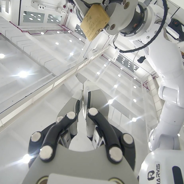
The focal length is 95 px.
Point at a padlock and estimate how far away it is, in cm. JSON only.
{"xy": [94, 22], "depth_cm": 13.2}
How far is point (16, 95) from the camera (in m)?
2.354
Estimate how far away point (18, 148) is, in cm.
181.5
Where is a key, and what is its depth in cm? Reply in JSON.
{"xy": [83, 96], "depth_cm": 11.7}
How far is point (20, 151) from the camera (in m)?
1.807
